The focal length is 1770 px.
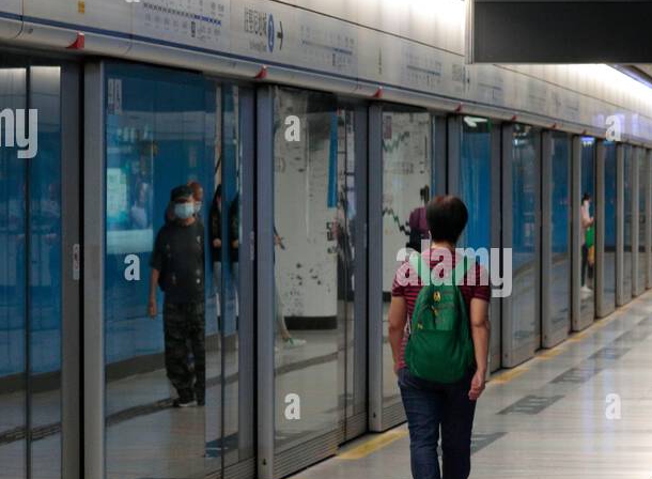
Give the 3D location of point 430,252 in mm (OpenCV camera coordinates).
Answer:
(486, 62, 8250)

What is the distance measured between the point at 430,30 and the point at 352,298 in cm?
263

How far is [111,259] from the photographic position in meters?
8.12

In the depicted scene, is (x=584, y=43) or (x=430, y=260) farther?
(x=584, y=43)

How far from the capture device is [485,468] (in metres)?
10.4

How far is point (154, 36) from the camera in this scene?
8.29 meters

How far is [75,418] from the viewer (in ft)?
26.2

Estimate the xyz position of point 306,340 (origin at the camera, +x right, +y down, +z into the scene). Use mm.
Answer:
(-121, 619, 10856)

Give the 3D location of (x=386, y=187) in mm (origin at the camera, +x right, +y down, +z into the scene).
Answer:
(430, -368, 12601)

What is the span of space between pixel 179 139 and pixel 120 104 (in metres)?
0.71

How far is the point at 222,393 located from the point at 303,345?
1.37 metres

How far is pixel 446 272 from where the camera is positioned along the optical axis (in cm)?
819

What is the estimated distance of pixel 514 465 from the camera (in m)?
10.5

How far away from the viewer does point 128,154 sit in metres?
8.24

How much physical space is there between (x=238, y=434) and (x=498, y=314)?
7639 mm

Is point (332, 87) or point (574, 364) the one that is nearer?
point (332, 87)

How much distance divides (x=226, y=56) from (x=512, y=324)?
29.2ft

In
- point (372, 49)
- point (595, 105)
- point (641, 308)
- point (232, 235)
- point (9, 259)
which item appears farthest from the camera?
point (641, 308)

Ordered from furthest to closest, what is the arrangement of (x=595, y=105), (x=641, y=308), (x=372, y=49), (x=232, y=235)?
(x=641, y=308) > (x=595, y=105) > (x=372, y=49) > (x=232, y=235)

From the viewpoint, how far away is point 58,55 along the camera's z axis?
25.4 ft

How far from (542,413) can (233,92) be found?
15.5 ft

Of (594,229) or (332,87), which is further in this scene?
(594,229)

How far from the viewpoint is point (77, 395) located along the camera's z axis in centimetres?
800
